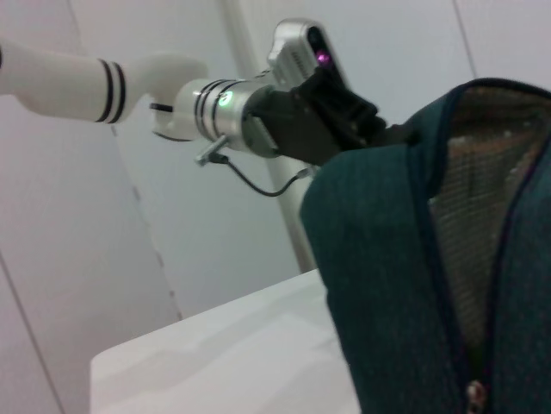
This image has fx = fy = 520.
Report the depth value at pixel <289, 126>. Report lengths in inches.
~14.4in

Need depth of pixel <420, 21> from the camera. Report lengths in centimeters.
~72.6cm

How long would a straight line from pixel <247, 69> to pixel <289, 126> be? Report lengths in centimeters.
~104.1cm

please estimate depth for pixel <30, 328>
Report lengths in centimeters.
~138.3cm

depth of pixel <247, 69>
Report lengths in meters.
~1.357m

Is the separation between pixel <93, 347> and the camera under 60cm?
Nope

